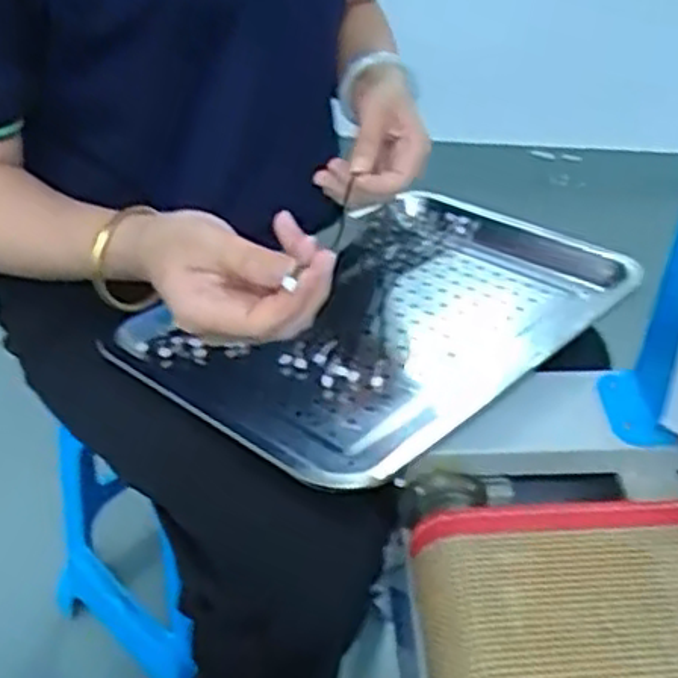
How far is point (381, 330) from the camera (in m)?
0.72
